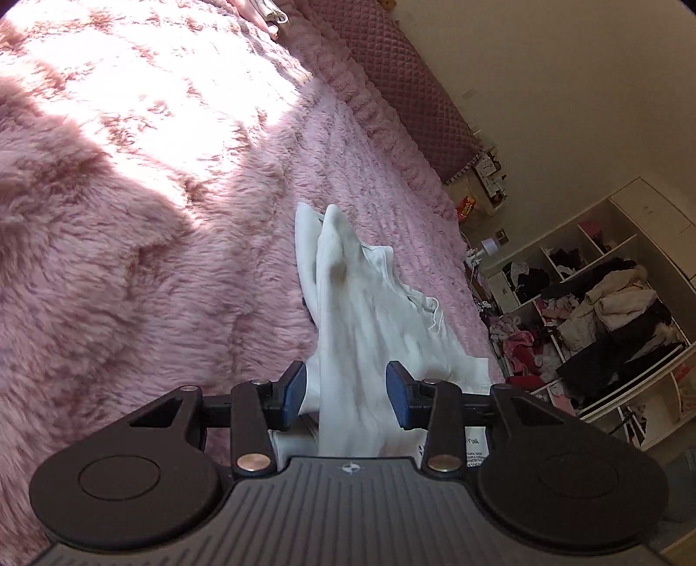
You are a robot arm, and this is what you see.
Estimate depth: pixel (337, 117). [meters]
0.899

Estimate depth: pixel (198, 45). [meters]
0.296

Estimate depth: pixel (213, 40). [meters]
0.356

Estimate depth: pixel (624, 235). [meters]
2.222

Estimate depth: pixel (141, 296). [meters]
0.128

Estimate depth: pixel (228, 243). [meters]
0.200

